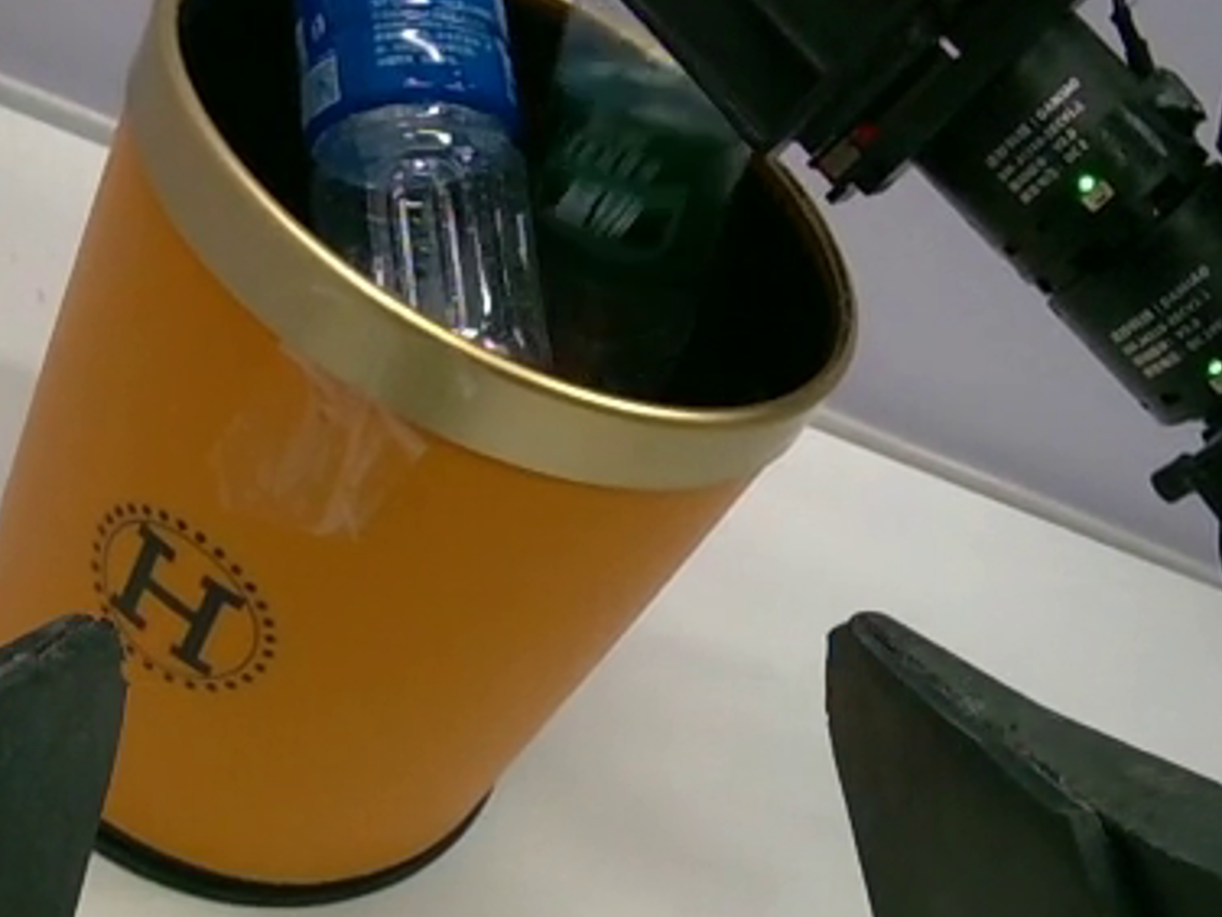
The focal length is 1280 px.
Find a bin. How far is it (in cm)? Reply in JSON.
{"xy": [362, 541], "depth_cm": 32.7}
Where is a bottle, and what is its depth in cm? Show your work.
Pixel: (420, 203)
Edges: (304, 94), (510, 69)
Span in the image = sqrt((510 - 304)^2 + (94 - 69)^2) = 208 px
True span: about 6.0 cm
Distance from the camera = focal length * true span / span in the image = 1280 * 6.0 / 208 = 36.9 cm
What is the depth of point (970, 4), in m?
0.297
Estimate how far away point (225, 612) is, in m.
0.356
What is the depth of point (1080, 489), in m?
0.957
